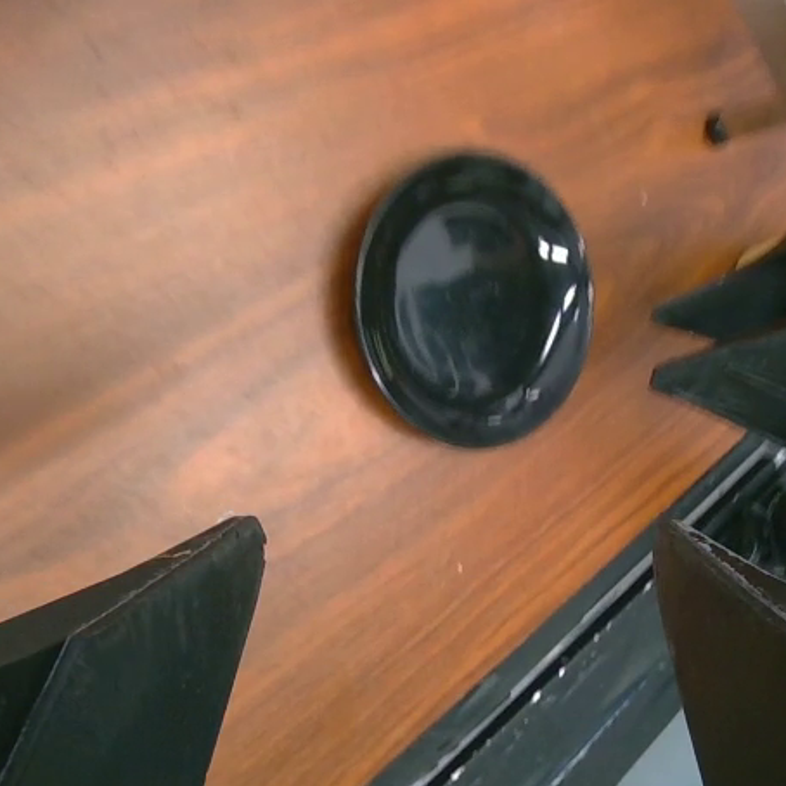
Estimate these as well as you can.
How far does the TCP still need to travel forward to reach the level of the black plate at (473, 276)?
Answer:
around 8.3 inches
